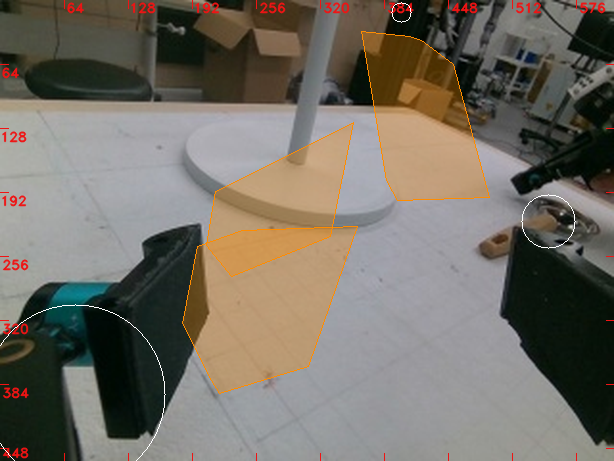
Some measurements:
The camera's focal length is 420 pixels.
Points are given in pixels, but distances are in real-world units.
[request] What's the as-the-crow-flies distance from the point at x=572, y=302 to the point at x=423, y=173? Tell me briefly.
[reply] About 0.438 m.
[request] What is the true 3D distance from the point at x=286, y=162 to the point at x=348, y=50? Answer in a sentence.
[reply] I get 3.105 m.
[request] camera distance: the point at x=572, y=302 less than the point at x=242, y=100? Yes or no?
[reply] Yes.
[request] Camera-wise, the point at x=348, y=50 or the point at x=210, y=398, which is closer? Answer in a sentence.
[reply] The point at x=210, y=398 sits closer.
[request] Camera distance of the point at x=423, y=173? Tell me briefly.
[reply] About 0.496 m from the camera.
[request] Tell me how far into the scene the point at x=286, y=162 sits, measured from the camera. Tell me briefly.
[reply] Depth: 0.402 m.
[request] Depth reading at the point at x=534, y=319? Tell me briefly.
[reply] Somewhere near 0.086 m.
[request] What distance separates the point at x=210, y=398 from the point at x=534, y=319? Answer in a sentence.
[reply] My estimate is 0.146 m.
